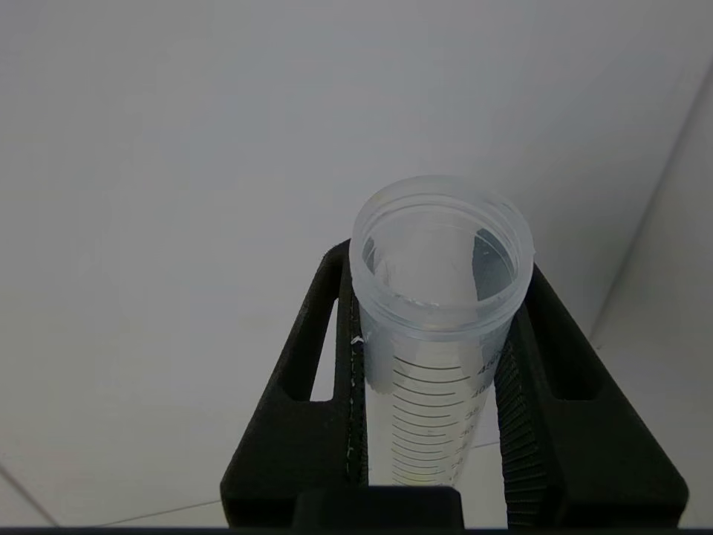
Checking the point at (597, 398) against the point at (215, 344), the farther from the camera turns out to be the point at (215, 344).
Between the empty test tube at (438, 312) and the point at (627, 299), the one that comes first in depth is the empty test tube at (438, 312).
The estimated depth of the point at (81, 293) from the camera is 0.232 meters.
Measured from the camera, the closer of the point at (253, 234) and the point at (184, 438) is the point at (253, 234).
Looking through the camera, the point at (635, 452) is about 0.093 meters away.
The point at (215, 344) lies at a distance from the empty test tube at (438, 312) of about 0.182 meters.
